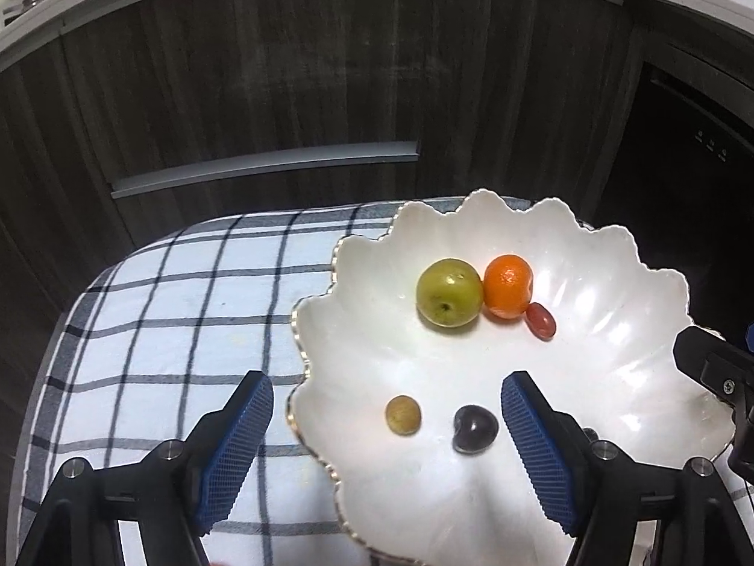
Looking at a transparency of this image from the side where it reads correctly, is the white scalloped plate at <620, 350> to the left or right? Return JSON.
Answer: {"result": "right"}
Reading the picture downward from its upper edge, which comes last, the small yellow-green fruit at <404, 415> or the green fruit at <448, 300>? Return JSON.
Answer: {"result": "the small yellow-green fruit"}
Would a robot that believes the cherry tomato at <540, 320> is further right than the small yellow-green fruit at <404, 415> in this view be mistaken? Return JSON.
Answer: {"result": "no"}
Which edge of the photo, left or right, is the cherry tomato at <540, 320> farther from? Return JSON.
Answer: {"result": "left"}
